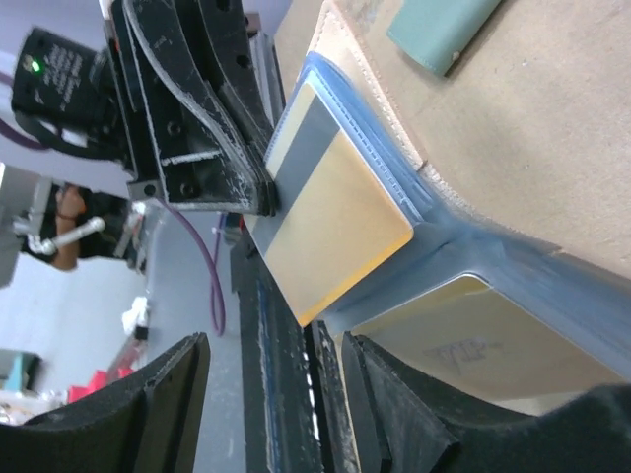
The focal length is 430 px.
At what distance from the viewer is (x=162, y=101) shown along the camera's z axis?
199 mm

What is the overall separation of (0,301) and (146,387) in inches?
134.92

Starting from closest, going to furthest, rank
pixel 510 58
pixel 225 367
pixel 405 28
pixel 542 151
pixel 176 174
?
pixel 176 174, pixel 542 151, pixel 510 58, pixel 405 28, pixel 225 367

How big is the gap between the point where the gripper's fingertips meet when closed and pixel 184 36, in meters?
0.144

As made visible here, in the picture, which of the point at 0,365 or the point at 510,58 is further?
the point at 0,365

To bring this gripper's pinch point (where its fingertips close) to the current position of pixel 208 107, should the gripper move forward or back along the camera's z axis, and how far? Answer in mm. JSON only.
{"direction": "forward", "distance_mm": 27}

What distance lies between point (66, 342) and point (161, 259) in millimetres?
2435

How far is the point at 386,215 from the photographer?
0.115 m

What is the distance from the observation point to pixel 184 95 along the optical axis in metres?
0.176

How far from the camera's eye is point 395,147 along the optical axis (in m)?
0.111

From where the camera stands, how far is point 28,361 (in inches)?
102.71

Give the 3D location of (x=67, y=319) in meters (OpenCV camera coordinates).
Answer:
(-1.764, 0.592, 2.888)

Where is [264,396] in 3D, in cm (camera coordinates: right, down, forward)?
(-4.8, 14.9, 39.4)

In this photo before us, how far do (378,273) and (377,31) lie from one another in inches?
13.14

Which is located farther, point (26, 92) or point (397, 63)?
point (397, 63)

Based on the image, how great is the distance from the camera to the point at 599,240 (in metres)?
0.197

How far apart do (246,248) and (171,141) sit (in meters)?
0.312

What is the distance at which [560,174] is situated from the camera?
0.220m

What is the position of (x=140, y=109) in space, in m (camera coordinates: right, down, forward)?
(-0.086, -0.062, 0.203)

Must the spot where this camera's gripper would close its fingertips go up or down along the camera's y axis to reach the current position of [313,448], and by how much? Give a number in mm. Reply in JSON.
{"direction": "down", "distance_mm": 123}

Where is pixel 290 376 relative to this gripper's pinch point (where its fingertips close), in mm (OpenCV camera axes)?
(-9, 85, 227)

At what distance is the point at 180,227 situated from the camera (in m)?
0.832

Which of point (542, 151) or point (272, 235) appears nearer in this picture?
point (272, 235)

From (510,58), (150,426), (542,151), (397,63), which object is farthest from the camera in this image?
(397,63)

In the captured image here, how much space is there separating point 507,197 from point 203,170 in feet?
0.536

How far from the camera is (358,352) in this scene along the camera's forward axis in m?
0.113

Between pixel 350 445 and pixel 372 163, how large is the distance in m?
0.246
